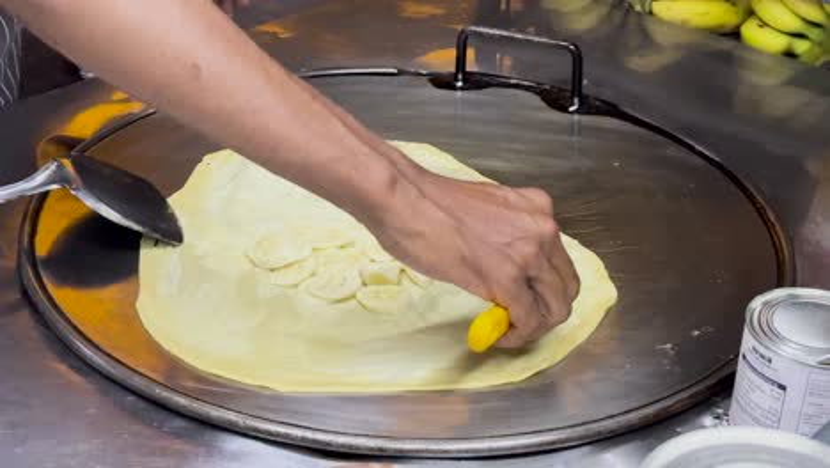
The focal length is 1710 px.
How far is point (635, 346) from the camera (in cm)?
119.7
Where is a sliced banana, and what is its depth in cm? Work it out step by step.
Location: (277, 250)
Edges: (247, 254), (311, 249)
Apparent size = sqrt((311 - 247)^2 + (254 - 249)^2) = 64 px
Real size: about 4.8 cm
Depth = focal length * real size / apparent size = 1710 * 4.8 / 64 = 128.2 cm
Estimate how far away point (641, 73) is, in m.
1.599
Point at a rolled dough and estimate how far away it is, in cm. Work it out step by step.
Location: (328, 298)
Edges: (140, 259), (580, 341)
Apparent size = sqrt((580 - 140)^2 + (341 - 259)^2) = 448 px
Real size: about 32.3 cm
Depth = focal length * real size / apparent size = 1710 * 32.3 / 448 = 123.3 cm
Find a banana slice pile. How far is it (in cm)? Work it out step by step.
Location: (336, 268)
Edges: (250, 247), (426, 286)
Apparent size = sqrt((426 - 250)^2 + (286 - 247)^2) = 180 px
Real size: about 13.3 cm
Depth = focal length * real size / apparent size = 1710 * 13.3 / 180 = 126.3 cm
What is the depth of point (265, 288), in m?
1.252
